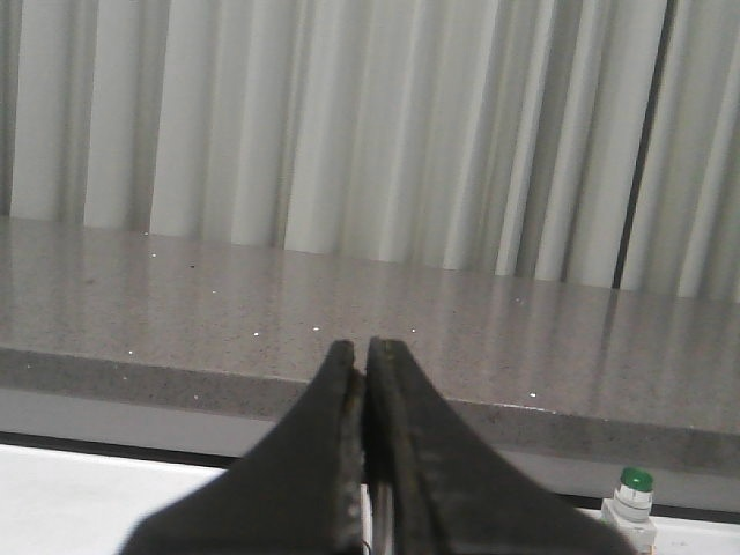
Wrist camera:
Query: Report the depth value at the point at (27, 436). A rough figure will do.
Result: Seen from the camera, the point at (27, 436) lies at a depth of 55 cm.
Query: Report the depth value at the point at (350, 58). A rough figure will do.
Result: Seen from the camera, the point at (350, 58) lies at a depth of 112 cm.
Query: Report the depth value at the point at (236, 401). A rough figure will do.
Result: Seen from the camera, the point at (236, 401) lies at a depth of 53 cm.
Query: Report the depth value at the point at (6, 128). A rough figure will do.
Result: Seen from the camera, the point at (6, 128) lies at a depth of 114 cm.
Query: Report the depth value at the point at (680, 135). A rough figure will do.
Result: Seen from the camera, the point at (680, 135) lies at a depth of 113 cm.
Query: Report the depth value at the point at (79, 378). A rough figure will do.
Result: Seen from the camera, the point at (79, 378) lies at a depth of 53 cm.
